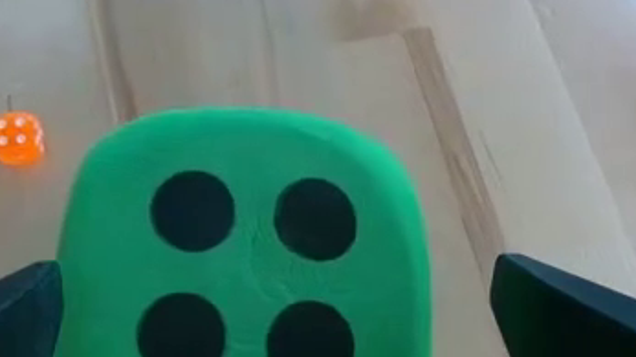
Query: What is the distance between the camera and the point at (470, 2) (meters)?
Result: Roughly 0.246 m from the viewpoint.
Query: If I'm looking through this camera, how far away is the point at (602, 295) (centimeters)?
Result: Somewhere near 9.5 cm.
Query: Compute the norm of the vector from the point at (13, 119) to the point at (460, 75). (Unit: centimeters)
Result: Estimated: 16.2 cm.
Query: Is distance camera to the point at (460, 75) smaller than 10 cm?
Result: no
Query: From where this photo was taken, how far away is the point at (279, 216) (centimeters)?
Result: 12.3 cm, roughly.
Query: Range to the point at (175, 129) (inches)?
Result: The camera is 5.0 in from the point at (175, 129).
